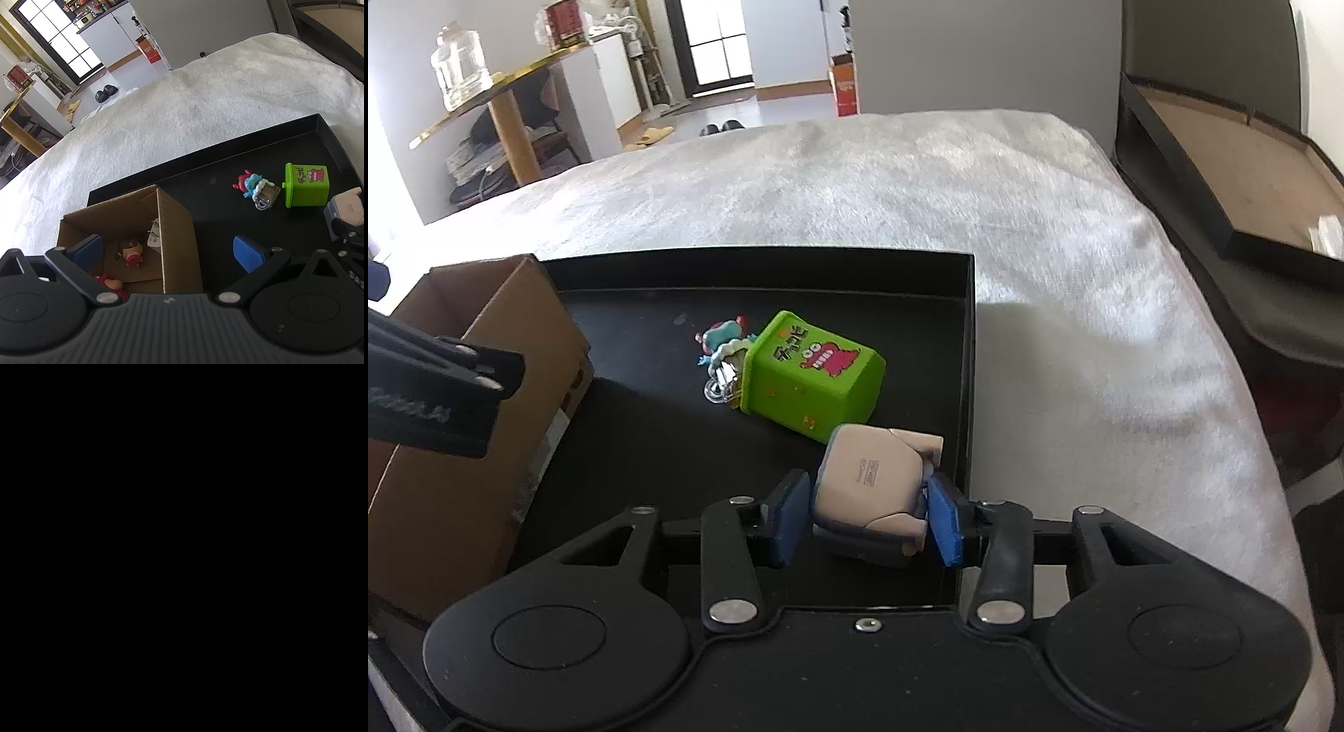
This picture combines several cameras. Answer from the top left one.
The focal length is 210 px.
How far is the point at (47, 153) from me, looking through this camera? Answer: 66.8 centimeters
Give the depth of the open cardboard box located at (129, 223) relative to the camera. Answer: 25.0 centimeters
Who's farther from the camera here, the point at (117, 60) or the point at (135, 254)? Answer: The point at (117, 60)
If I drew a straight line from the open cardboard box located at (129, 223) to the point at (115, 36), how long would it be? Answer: 246.7 centimeters
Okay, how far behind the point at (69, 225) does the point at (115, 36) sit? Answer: 163.4 centimeters
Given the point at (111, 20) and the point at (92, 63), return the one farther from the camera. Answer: The point at (92, 63)
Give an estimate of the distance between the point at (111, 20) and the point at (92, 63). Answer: 89.9 centimeters
